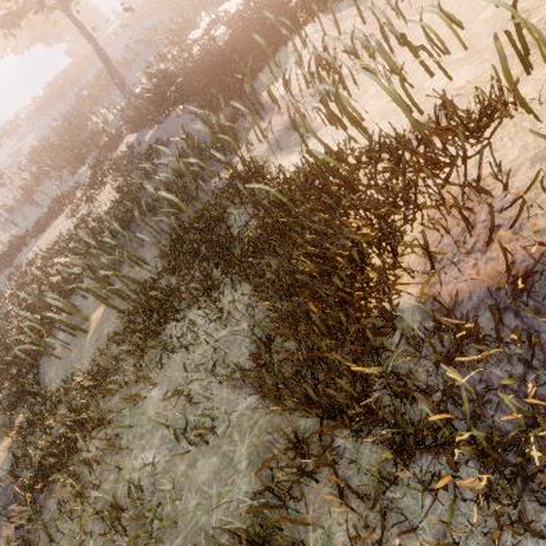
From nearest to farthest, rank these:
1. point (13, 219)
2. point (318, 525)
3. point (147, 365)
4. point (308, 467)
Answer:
point (318, 525) < point (308, 467) < point (147, 365) < point (13, 219)

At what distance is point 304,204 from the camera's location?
6503mm

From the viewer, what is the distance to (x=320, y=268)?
5.25 metres

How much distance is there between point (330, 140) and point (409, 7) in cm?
490

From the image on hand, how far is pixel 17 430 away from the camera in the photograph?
893cm

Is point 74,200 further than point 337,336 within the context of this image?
Yes

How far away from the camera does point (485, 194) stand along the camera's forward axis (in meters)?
3.87

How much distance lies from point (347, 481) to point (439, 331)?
1429 mm

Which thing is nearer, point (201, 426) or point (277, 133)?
point (201, 426)

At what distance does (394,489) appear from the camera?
350 centimetres

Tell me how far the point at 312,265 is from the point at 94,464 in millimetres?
4065

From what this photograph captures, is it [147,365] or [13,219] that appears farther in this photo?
[13,219]

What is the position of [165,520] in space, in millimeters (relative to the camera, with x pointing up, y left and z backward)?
(-2690, 1191, -5062)

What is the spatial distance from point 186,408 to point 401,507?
3.36m

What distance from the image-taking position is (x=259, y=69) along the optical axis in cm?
1239

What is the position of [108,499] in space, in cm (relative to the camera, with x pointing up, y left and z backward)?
(-266, 196, -542)

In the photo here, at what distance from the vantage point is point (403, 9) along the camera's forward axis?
10.4 meters

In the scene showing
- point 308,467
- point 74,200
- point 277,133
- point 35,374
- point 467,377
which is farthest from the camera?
point 74,200

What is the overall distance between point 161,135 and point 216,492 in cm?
1472

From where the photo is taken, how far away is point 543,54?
431 cm

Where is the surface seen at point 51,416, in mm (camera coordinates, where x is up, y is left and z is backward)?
(-2458, 3861, -7818)

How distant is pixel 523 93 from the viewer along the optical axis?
4272 millimetres

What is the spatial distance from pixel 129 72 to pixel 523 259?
3244cm
